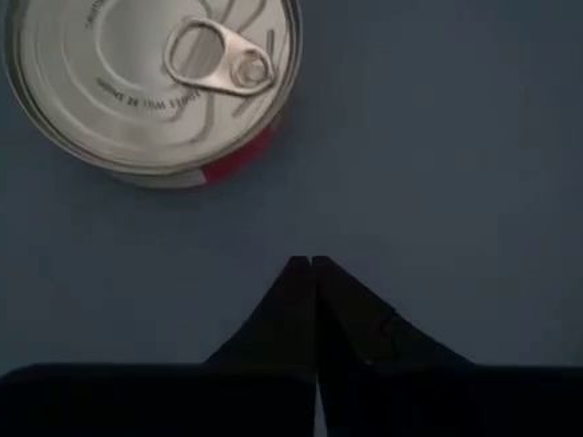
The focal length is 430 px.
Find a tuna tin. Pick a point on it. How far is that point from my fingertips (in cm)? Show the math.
Where the fingertips would meet: pixel (309, 274), depth ≈ 10.9 cm
Tuna tin: pixel (154, 65), depth ≈ 12.5 cm
Ahead = object depth - fingertip depth = 12.5 - 10.9 = 1.6 cm
Right of the fingertips ≈ -4.3 cm
Down from the fingertips ≈ -5.8 cm
Distance = sqrt(ahead^2 + right^2 + down^2) = sqrt(1.6^2 + (-4.3)^2 + (-5.8)^2) = 7.4 cm
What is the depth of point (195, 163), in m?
0.12
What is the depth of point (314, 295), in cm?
8.1
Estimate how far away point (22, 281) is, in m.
0.14
